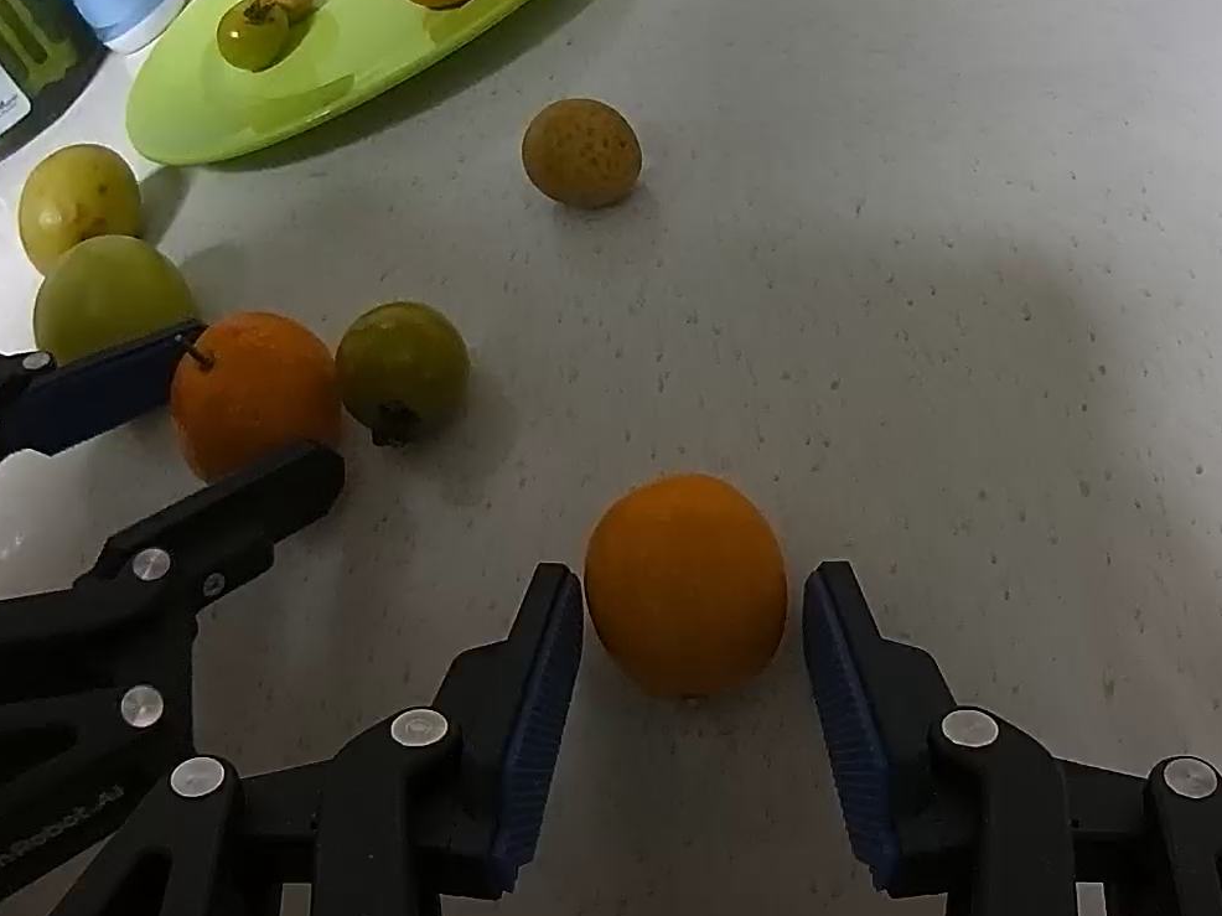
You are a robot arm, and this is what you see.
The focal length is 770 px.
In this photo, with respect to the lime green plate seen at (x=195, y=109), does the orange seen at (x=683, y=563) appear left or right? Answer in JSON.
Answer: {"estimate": "right"}
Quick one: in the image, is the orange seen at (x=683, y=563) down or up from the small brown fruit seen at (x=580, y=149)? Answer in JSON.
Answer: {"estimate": "down"}
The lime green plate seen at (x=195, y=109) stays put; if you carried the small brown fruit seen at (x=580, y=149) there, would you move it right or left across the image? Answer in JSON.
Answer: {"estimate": "left"}
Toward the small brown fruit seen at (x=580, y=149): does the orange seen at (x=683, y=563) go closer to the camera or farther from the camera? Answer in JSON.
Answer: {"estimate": "farther"}
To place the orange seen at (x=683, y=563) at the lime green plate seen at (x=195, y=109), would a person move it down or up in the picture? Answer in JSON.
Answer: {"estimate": "up"}
